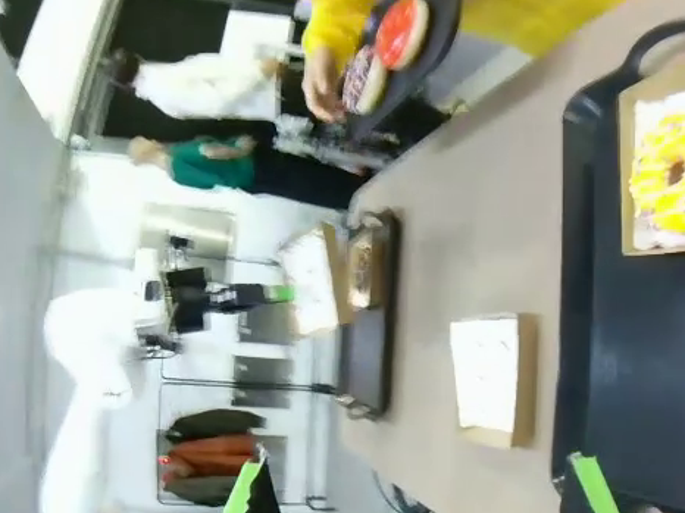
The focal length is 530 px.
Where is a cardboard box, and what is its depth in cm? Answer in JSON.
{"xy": [491, 347], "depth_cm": 63.0}
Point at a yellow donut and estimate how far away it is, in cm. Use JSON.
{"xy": [681, 183], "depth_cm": 34.0}
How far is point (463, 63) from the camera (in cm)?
277.8
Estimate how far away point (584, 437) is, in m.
0.468
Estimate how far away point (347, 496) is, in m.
3.834
